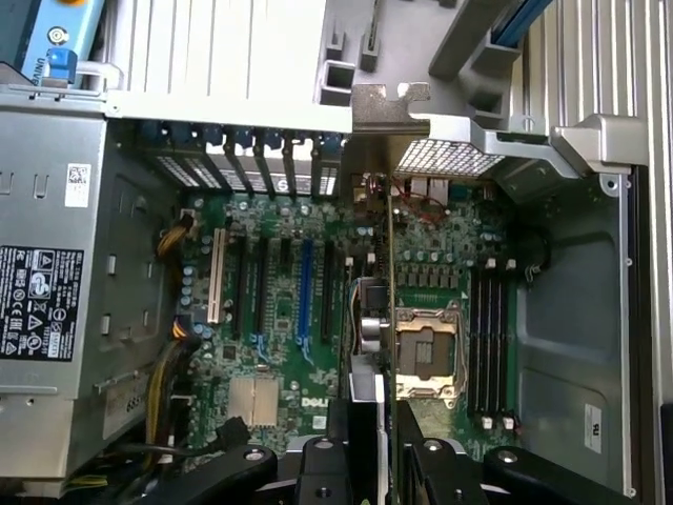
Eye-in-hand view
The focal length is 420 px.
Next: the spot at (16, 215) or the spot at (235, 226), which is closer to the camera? The spot at (16, 215).
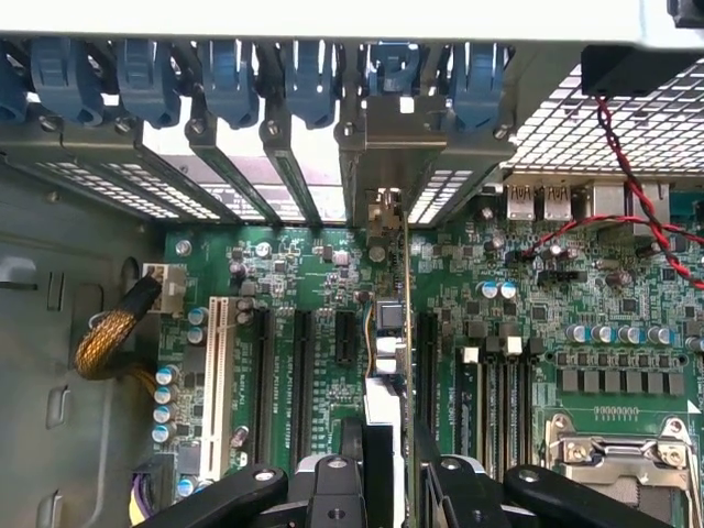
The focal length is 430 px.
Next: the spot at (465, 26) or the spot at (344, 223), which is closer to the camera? The spot at (465, 26).
